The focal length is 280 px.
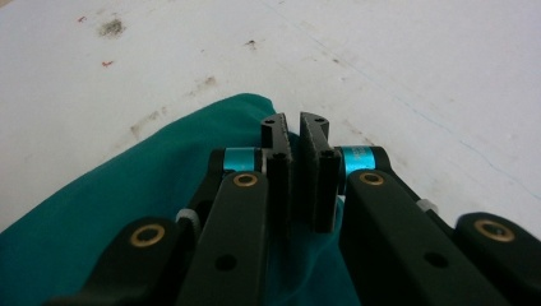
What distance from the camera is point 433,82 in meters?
0.187

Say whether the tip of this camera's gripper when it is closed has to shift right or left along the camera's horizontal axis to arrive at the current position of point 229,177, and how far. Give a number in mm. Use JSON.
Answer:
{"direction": "left", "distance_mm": 20}

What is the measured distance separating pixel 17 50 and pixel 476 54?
429mm

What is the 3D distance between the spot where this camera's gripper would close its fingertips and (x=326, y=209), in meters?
0.025

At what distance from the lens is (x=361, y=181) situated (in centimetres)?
7.4

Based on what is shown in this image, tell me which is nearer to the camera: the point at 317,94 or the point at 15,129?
the point at 317,94

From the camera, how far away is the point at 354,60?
20.8 cm

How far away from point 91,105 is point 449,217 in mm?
270

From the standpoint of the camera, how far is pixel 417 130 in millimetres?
171

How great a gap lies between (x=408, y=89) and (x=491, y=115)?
5.0 cm

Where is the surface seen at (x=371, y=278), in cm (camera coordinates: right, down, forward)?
(2.3, 2.9, 6.4)

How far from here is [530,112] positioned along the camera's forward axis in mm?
165

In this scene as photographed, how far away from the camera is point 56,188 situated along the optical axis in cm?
19.5

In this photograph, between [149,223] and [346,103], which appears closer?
[149,223]

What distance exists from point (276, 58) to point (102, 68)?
162 mm

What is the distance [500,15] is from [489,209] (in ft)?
0.519

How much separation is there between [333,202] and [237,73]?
159 mm

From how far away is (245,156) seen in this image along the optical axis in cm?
9.6

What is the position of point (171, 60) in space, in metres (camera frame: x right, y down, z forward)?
(-0.087, -0.081, 0.243)

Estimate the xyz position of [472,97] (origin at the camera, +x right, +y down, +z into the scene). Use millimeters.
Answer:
(130, -35, 176)

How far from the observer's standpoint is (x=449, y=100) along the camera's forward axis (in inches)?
7.01

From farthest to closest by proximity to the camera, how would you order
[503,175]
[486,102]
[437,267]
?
[486,102] → [503,175] → [437,267]

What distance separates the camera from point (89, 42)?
27.9 centimetres

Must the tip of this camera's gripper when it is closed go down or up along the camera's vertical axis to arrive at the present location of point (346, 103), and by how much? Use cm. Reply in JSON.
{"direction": "up", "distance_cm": 4.0}

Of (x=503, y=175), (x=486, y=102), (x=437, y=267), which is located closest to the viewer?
(x=437, y=267)

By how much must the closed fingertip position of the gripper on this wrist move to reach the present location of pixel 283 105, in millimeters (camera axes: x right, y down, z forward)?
(1, -40, 85)

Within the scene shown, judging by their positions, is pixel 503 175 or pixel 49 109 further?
pixel 49 109
